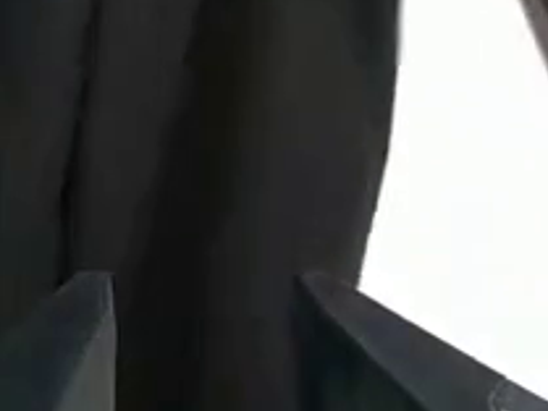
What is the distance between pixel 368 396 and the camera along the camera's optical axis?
0.084 meters

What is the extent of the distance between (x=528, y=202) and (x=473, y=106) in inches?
1.44

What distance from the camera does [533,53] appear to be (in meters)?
0.316

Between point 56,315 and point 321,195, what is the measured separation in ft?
0.496

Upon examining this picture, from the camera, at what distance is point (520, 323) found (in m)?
0.258

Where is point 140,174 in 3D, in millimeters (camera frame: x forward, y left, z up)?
(219, 35, 8)

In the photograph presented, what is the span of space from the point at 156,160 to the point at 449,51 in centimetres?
12.7

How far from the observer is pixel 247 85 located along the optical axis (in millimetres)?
234

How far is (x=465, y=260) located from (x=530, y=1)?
0.392 ft

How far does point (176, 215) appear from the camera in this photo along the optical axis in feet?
0.713

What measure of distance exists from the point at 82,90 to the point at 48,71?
0.010 meters

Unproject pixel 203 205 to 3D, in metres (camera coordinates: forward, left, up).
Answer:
(0.219, 0.019, 0.000)

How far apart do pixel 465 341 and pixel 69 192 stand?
0.384ft

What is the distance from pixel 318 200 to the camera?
9.20 inches

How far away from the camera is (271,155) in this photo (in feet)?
0.747

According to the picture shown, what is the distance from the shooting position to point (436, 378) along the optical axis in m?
0.079

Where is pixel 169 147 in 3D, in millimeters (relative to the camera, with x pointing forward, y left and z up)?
(224, 29, 15)

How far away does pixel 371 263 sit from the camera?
0.249 m
